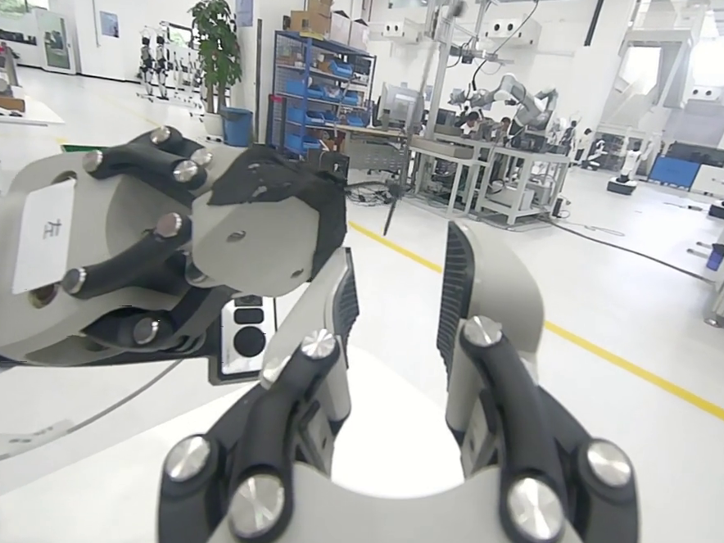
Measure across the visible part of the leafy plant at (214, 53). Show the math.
Physical size ≈ 56.4 cm
Opposite edges: (198, 56), (239, 49)
Apparent size = sqrt((239 - 198)^2 + (56 - 49)^2) = 42 px
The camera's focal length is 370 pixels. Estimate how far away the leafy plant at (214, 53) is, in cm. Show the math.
Depth = focal length * physical size / apparent size = 370 * 56.4 / 42 = 496.9 cm
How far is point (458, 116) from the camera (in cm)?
447.9
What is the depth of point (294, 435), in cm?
7.0
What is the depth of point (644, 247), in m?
4.016
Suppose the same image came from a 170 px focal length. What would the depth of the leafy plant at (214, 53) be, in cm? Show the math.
Depth = focal length * physical size / apparent size = 170 * 56.4 / 42 = 228.3 cm
